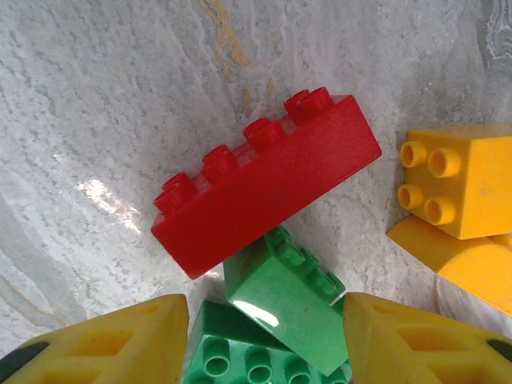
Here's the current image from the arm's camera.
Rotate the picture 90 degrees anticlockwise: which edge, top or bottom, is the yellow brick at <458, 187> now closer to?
top

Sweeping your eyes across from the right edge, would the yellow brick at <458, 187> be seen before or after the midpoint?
before

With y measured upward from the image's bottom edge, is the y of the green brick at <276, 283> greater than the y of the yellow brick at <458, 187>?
no

